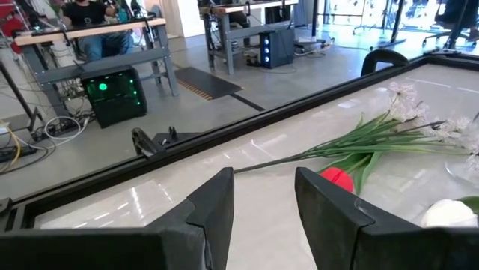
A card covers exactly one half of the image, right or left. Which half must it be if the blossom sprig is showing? Left.
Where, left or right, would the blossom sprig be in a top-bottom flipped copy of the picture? Right.
